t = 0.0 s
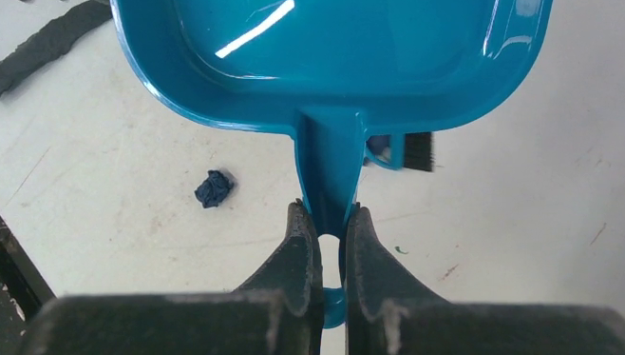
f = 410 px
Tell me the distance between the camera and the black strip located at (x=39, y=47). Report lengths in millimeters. approx. 475 mm
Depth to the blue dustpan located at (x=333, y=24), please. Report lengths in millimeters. approx. 124 mm
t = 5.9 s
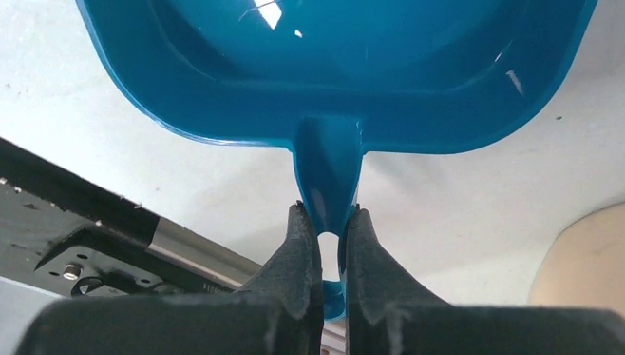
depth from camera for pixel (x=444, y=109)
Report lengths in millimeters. approx. 121 mm
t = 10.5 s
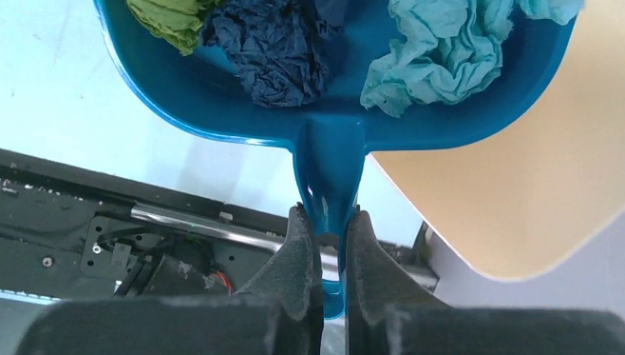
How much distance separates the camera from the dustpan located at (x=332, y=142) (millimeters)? approx. 124 mm
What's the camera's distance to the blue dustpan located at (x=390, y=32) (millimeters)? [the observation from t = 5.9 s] approx. 120 mm
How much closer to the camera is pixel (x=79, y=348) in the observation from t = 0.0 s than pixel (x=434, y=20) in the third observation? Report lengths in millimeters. 71 mm
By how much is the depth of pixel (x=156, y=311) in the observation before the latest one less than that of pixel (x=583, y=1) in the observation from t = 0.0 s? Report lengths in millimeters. 391 mm
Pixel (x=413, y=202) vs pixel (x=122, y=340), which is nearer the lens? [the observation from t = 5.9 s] pixel (x=122, y=340)
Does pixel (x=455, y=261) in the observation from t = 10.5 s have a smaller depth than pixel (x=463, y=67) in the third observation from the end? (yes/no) no
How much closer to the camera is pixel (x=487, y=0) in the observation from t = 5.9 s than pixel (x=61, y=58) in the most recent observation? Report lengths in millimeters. 293 mm
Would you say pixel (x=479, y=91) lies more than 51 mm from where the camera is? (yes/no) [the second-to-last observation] yes
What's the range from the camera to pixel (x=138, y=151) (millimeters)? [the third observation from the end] approx. 427 mm
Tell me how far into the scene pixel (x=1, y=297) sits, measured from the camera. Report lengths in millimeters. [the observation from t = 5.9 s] approx. 331 mm
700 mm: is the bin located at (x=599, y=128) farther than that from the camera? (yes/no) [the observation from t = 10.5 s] no
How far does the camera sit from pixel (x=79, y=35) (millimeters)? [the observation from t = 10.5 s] approx. 400 mm
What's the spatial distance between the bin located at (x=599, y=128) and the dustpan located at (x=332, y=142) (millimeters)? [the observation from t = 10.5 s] approx. 245 mm
